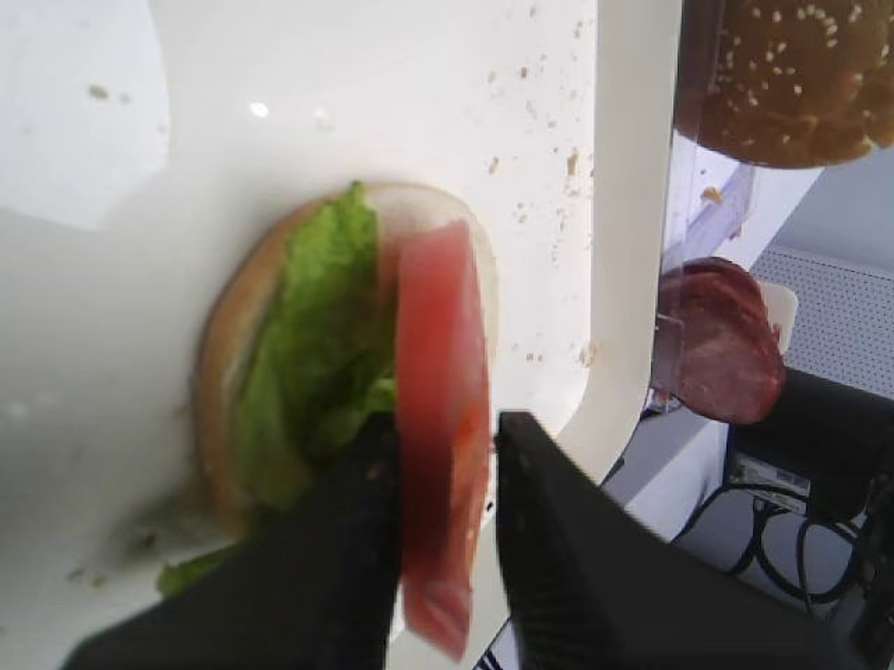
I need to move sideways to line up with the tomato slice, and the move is 0.002 metres left.
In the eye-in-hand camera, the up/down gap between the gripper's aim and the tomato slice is 0.024 metres up.
